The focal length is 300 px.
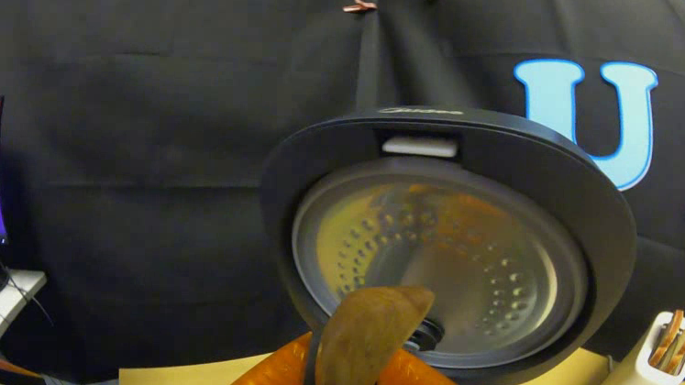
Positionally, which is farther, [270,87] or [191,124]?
[270,87]

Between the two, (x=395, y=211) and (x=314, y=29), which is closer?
(x=395, y=211)

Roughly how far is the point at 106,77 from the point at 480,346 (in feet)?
3.368

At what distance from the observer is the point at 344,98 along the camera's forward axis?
1.083 meters

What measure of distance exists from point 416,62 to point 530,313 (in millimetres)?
954

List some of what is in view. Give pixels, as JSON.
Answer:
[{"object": "spoon", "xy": [361, 334]}, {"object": "holder", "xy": [634, 384]}]

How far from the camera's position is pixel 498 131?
0.316 ft

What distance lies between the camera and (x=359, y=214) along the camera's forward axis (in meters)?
0.178

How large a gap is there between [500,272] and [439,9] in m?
1.005

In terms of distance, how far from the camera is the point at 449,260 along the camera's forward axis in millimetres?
159

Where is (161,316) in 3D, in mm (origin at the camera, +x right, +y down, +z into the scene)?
(-637, 490, 803)

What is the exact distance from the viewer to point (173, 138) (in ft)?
2.487

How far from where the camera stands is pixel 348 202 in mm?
175

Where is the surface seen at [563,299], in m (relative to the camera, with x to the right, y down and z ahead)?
(0.122, 0.065, 0.117)

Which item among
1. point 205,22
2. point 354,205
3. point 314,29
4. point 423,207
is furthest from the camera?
point 314,29

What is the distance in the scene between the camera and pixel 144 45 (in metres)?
0.623

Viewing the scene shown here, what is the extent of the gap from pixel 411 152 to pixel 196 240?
90.9 centimetres

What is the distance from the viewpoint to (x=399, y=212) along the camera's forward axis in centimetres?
16.0
